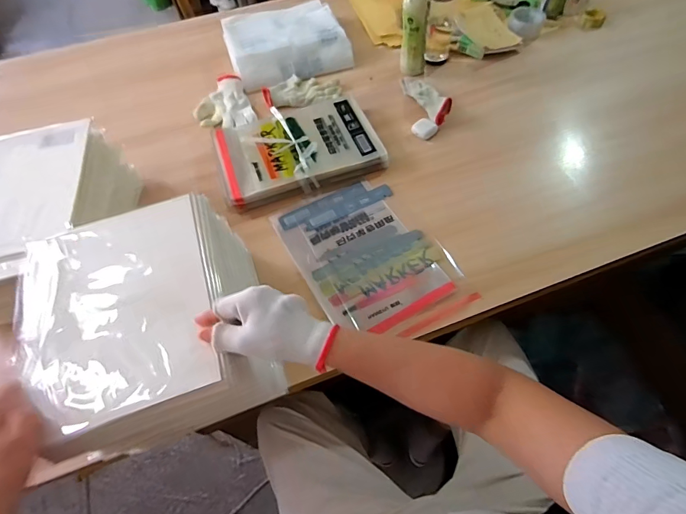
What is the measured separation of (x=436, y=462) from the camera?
3.194 ft

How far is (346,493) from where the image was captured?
0.570 m

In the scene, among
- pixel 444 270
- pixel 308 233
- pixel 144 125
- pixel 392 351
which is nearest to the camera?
pixel 392 351

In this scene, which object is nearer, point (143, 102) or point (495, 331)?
point (495, 331)

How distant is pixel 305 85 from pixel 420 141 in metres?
0.336

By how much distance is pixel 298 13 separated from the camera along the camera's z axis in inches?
43.60

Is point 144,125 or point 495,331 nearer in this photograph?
point 495,331

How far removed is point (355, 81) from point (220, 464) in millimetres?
1219

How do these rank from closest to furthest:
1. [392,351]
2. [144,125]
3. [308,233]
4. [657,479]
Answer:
1. [657,479]
2. [392,351]
3. [308,233]
4. [144,125]

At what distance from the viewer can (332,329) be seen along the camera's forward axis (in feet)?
1.315

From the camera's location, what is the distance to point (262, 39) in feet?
3.340

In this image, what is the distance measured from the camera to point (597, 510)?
0.843 ft

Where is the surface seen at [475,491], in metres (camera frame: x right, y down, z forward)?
(0.177, 0.312, 0.519)

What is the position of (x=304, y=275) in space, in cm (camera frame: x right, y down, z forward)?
(-6.7, 3.2, 69.1)

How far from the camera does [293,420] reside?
669 mm

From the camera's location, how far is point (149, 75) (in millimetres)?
1184

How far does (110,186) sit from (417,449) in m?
0.915

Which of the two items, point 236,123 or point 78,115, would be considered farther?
point 78,115

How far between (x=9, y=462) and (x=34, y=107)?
1.087 metres

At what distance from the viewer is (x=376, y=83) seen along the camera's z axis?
990 mm

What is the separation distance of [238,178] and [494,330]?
0.576 metres

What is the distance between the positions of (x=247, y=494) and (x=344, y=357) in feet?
3.503

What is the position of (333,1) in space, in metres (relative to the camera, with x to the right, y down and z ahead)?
(-0.028, -0.819, 1.240)
